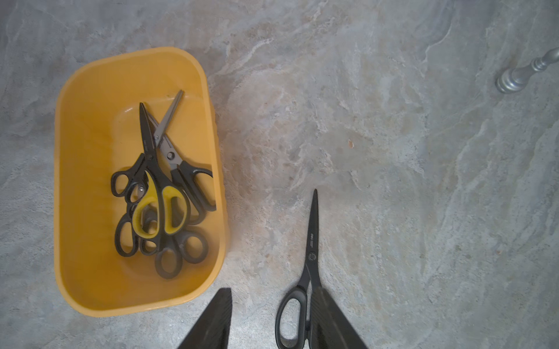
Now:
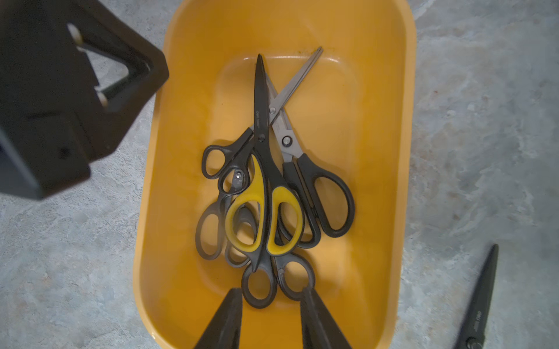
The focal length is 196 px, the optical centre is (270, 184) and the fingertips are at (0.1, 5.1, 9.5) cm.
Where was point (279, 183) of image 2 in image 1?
[166, 184]
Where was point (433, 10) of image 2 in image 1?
[255, 55]
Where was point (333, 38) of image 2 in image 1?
[187, 82]
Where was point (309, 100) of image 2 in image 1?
[183, 124]
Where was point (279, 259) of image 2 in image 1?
[178, 237]
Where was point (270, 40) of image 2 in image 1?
[147, 92]
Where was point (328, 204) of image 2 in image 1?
[206, 190]
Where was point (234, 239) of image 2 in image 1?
[142, 233]
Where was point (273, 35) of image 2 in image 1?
[148, 88]
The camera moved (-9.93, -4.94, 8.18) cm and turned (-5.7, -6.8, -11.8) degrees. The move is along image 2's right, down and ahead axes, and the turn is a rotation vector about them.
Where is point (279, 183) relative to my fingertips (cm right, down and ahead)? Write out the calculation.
Same point in image 1: (166, 184)
Lens distortion: small
With the camera's turn undone = (166, 184) rotated by (5.7, 6.8, 11.8) degrees = (197, 147)
Parallax in x = 197 - 279 = -82 px
Pixels from centre = 197 - 270 = -73 px
Depth = (focal length * move right - pixels from centre * move ahead) / parallax = (196 * (-9.93) - (-73) * 8.18) / (-82) = (-1946.28 - (-597.14)) / (-82) = -1349.14 / (-82) = 16.5 cm
Right of the camera = (x - centre x) * depth / focal length = (279 - 270) * 16.5 / 196 = 0.8 cm
Down from the camera = (y - centre y) * depth / focal length = (183 - 184) * 16.5 / 196 = -0.1 cm
From the fingertips = (right, down, depth) - fingertips = (0.8, -0.1, 16.5) - (0.1, 5.1, 9.5) = (0.7, -5.2, 7.0) cm
Between the fingers? no
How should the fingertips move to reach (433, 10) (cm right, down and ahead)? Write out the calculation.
Same point in image 1: (255, 55)
Lens distortion: small
With the camera's turn undone = (255, 55) rotated by (5.7, 6.8, 11.8) degrees = (309, 26)
Parallax in x = 309 - 433 = -124 px
Pixels from centre = 309 - 270 = 39 px
Depth = (focal length * move right - pixels from centre * move ahead) / parallax = (196 * (-9.93) - 39 * 8.18) / (-124) = (-1946.28 - 319.02) / (-124) = -2265.3 / (-124) = 18.3 cm
Right of the camera ≈ 15.2 cm
Down from the camera ≈ -15.2 cm
From the fingertips = (right, down, depth) - fingertips = (15.2, -15.2, 18.3) - (0.1, 5.1, 9.5) = (15.1, -20.3, 8.8) cm
Between the fingers? no
